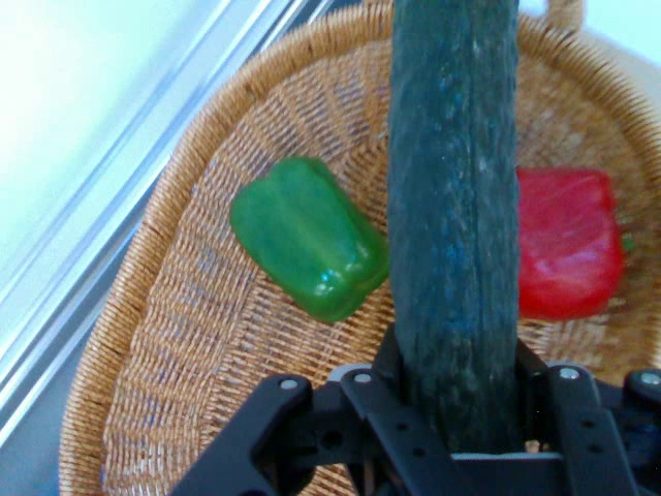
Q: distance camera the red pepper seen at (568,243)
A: 11.0 inches
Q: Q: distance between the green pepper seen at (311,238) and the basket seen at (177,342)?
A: 4.3 inches
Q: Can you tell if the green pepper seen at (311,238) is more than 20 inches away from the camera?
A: no
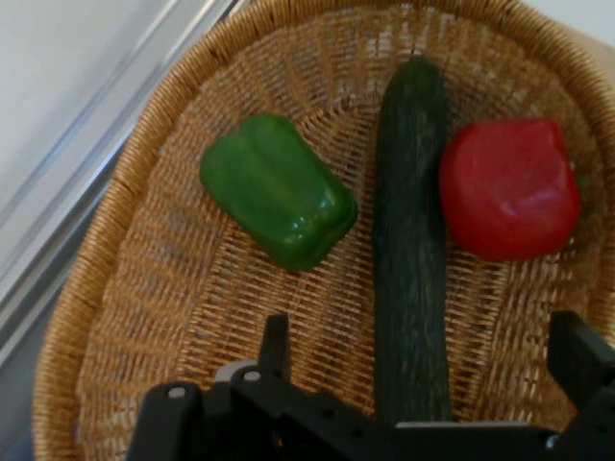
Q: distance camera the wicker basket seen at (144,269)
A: 13.5 inches
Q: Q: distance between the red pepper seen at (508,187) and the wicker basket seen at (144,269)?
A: 8.2 inches
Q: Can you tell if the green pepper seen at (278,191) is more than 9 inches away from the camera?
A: yes
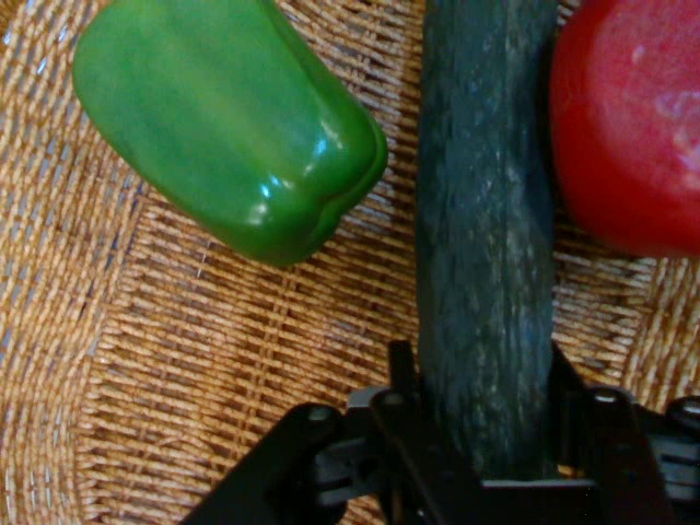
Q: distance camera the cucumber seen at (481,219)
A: 6.9 inches
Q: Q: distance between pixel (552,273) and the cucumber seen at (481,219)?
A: 1.0 inches
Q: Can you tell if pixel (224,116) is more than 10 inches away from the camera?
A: no
